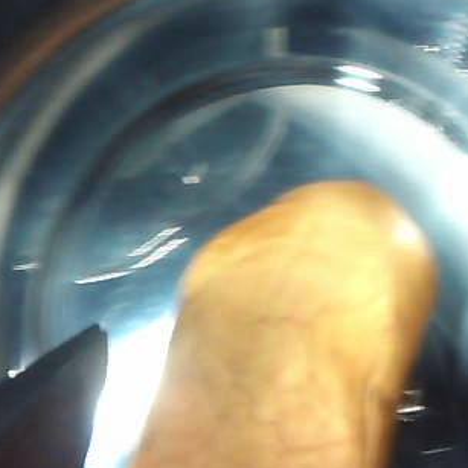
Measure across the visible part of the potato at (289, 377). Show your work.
Real size ≈ 4.1 cm
Edges: (172, 347), (396, 406)
Apparent size = √((396 - 172)² + (406 - 347)²) = 232 px
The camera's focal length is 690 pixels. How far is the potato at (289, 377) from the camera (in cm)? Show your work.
Depth = focal length × real size / apparent size = 690 × 4.1 / 232 = 12.2 cm
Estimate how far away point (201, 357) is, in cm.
11.8
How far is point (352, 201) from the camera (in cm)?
13.1
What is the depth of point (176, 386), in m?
0.12
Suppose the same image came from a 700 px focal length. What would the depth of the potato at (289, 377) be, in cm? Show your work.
Depth = focal length × real size / apparent size = 700 × 4.1 / 232 = 12.4 cm
